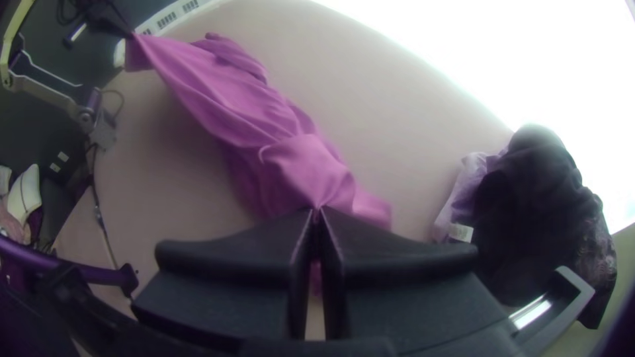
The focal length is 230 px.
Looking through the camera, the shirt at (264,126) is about 28cm away.
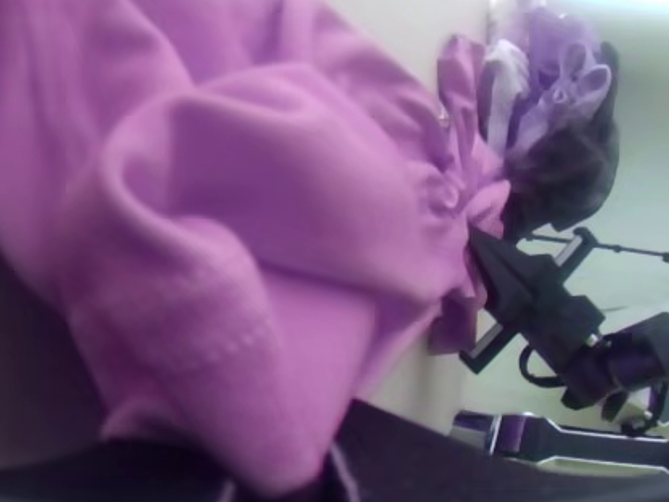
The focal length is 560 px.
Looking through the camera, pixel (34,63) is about 7cm away.
